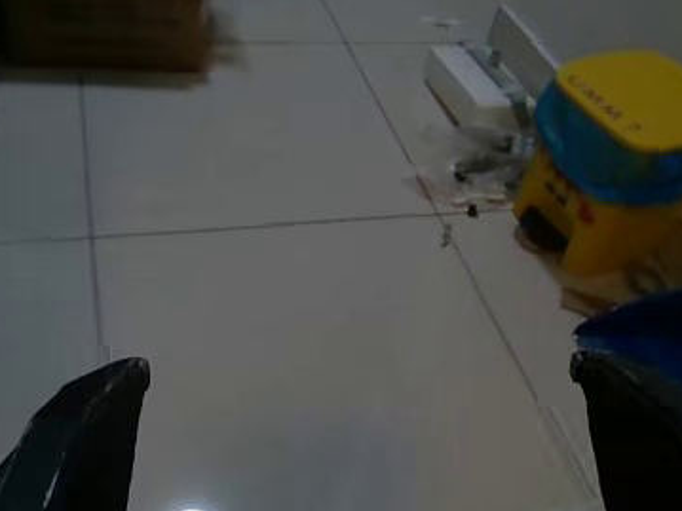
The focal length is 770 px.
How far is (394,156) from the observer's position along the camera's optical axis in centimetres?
138.0

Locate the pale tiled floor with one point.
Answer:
(255, 295)

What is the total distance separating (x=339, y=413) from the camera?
96.5 cm

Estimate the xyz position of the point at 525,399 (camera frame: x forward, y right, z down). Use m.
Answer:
(1.032, 0.241, 0.189)

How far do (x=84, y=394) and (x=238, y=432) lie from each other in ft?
2.79

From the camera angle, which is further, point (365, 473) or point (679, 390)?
point (365, 473)

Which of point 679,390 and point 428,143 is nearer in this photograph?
point 679,390

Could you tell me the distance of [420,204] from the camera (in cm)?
129.5

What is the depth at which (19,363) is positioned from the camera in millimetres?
932

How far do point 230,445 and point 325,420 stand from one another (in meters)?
0.12

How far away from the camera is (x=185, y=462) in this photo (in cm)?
87.9

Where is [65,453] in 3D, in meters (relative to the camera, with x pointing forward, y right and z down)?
(0.081, -0.030, 0.021)

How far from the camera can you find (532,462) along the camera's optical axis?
37.89 inches

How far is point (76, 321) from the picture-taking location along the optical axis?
0.99 m

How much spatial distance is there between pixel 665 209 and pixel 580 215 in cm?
12.2

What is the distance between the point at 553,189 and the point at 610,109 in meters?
0.17

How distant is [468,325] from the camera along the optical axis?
3.648 feet

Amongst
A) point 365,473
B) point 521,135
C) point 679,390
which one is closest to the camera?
point 679,390
